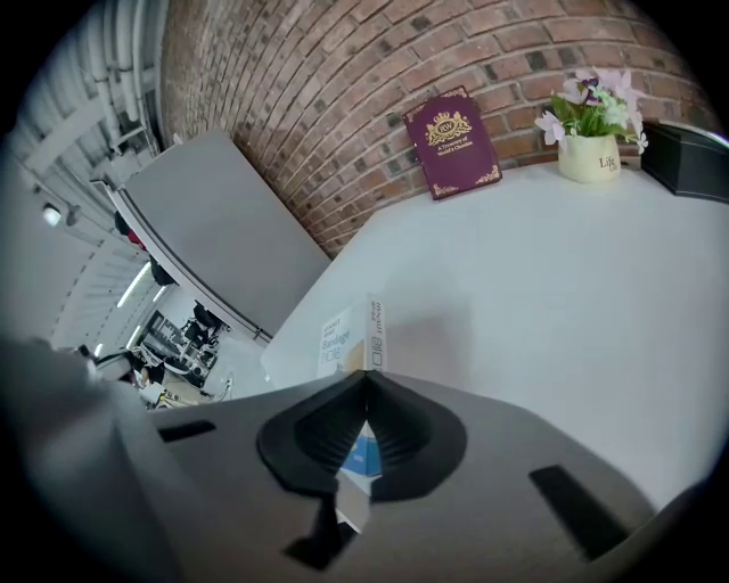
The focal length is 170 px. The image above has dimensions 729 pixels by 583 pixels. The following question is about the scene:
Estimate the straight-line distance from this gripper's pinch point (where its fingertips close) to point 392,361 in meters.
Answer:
0.09

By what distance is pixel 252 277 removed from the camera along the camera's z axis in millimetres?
635

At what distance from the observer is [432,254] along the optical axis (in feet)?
0.85

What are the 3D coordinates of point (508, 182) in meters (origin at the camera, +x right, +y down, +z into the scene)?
(0.303, -0.217, 0.265)

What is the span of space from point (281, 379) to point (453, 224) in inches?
16.13

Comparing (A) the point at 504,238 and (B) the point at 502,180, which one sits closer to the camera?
(A) the point at 504,238

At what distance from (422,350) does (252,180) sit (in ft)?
2.97

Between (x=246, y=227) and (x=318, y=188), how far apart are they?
0.35 metres

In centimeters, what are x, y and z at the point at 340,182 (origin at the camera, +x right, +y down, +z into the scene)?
(-9.6, -39.4, 59.5)

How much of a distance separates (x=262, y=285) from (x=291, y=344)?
0.47 m

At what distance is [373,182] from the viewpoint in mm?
538

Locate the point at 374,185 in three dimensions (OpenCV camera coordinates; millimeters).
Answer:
(32, -349, 544)

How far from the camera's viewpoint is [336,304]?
0.32 meters

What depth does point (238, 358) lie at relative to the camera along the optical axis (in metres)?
2.42

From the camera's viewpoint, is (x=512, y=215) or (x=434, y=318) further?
(x=512, y=215)

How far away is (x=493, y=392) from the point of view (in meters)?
0.10

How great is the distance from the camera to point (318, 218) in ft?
2.66

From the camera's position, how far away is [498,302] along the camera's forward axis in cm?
14.8

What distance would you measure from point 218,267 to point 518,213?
2.866 feet

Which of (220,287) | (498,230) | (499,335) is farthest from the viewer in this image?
(220,287)

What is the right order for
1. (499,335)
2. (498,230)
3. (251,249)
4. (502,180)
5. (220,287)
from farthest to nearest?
(251,249) → (220,287) → (502,180) → (498,230) → (499,335)

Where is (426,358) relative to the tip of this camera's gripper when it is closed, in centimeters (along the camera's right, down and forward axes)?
(6.9, 2.0, 5.2)

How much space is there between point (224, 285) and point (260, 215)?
333 millimetres

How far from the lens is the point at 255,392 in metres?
1.58

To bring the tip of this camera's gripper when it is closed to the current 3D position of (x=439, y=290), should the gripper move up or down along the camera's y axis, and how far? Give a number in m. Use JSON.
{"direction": "up", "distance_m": 0.046}

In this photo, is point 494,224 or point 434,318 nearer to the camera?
point 434,318

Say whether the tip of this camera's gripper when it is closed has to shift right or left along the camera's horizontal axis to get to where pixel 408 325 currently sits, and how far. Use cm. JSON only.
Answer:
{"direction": "right", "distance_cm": 5.9}
